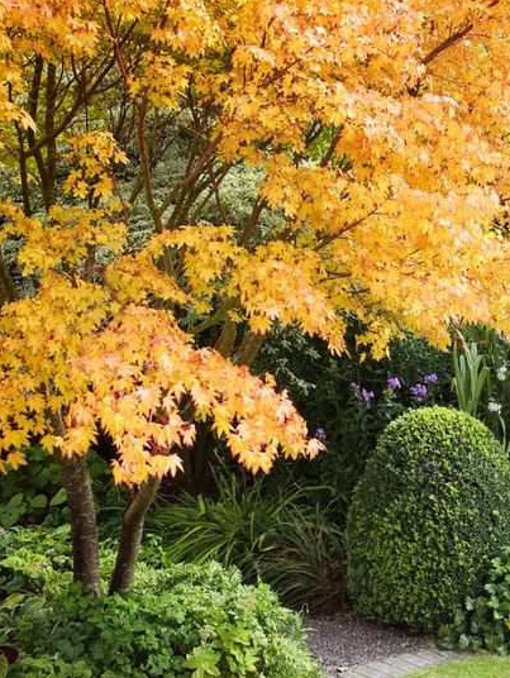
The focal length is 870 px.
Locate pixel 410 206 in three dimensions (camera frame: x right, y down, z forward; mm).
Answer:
(600, -510, 3330)

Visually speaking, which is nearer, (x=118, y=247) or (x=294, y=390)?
(x=118, y=247)

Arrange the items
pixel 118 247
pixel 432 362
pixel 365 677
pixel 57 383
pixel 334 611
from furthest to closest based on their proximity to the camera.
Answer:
1. pixel 432 362
2. pixel 334 611
3. pixel 365 677
4. pixel 118 247
5. pixel 57 383

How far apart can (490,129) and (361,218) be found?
122 centimetres

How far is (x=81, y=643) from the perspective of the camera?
4.11 m

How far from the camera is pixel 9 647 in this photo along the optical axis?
3928mm

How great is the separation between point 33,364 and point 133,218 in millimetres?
3456

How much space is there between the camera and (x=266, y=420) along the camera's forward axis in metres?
3.11

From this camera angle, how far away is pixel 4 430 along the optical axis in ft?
10.9

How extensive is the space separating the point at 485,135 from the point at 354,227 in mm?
1091

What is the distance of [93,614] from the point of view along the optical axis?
4.27 m

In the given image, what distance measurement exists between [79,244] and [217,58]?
66.1 inches

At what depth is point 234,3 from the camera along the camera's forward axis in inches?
168

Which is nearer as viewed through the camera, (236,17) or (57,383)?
(57,383)

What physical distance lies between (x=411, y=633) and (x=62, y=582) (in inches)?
82.6

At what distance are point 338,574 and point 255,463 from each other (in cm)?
315

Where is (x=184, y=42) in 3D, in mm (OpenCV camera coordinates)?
(-297, -1247, 3652)

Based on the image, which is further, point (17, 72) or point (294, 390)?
point (294, 390)

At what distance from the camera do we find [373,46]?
3.52 m

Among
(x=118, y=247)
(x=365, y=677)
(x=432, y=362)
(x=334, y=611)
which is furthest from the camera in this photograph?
(x=432, y=362)

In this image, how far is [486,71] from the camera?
4401 mm

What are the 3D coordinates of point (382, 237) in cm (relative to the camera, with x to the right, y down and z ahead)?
(52, -42, 354)

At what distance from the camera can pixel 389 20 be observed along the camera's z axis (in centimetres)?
350
